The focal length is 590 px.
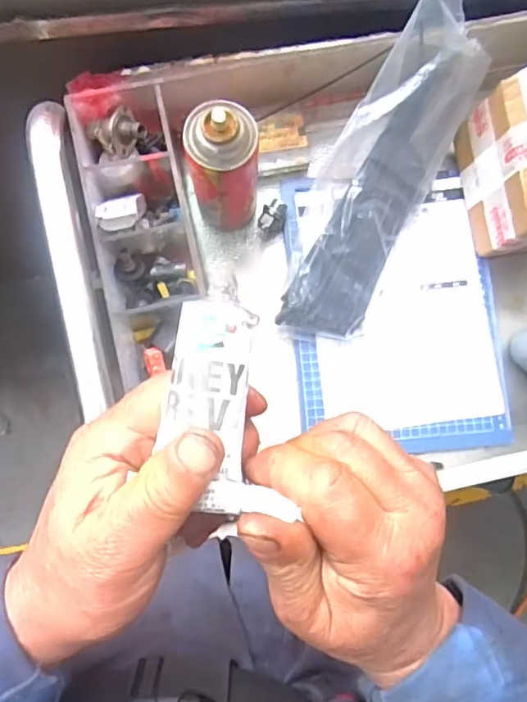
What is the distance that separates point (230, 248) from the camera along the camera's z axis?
0.651m

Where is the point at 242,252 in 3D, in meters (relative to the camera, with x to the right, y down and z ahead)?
(-0.024, -0.110, 0.659)

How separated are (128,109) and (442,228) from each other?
14.07 inches

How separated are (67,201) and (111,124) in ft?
0.373

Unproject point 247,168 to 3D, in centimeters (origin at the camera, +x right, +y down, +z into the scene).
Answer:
(-1.4, -16.4, 53.0)

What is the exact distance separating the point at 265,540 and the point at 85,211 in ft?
1.352

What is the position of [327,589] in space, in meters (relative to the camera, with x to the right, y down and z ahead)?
(0.025, 0.095, 0.234)

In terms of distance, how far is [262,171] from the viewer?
2.127ft

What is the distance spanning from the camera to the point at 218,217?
0.603m

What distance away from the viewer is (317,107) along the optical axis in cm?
65.8

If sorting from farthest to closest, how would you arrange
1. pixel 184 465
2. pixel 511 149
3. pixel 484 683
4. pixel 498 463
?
pixel 498 463
pixel 511 149
pixel 484 683
pixel 184 465

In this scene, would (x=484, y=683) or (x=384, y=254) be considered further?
(x=384, y=254)

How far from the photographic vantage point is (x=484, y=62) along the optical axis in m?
0.597

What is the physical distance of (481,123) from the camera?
0.596 metres

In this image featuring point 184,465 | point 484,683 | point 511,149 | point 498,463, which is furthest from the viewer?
point 498,463

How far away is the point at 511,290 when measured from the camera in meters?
0.648

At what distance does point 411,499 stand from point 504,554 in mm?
1142

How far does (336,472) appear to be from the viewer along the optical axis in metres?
0.224

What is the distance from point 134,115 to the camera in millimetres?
597

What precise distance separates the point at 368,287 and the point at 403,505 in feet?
1.365

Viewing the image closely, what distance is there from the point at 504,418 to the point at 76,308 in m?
0.447

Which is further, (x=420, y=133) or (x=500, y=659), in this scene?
(x=420, y=133)
